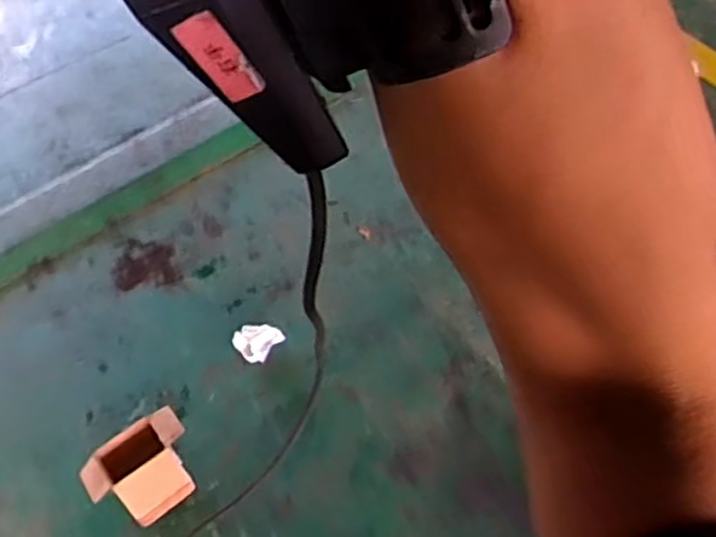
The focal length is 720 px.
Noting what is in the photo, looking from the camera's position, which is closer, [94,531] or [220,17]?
[220,17]

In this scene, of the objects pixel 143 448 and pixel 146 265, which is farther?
pixel 146 265

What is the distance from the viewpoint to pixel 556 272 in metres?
0.192

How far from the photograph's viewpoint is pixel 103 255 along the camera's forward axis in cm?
191.1

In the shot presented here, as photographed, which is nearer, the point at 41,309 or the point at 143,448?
the point at 143,448

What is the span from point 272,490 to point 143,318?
56.6cm

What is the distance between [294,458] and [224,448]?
0.195 metres

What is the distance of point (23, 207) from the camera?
1.965 metres

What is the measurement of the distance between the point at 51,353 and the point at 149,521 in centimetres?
51.5

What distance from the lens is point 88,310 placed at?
72.33 inches

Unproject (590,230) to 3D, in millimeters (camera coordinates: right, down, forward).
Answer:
(59, -10, 179)

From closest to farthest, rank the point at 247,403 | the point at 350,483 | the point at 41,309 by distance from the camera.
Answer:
1. the point at 350,483
2. the point at 247,403
3. the point at 41,309

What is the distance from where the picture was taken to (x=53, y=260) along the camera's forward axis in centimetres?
193.3

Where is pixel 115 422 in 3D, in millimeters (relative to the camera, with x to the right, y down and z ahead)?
(-538, 344, 1646)

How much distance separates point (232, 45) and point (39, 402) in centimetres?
168.4

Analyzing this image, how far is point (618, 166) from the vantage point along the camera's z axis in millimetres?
172

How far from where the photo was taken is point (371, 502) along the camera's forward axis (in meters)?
1.489

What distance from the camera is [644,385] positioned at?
0.649ft

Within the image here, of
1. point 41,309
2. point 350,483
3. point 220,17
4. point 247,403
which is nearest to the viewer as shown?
point 220,17

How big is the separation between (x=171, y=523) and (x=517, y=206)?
58.30 inches

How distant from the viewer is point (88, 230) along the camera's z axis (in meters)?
1.945

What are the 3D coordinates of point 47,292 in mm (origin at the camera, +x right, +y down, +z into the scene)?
(-784, 60, 1884)

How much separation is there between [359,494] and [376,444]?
0.134 m
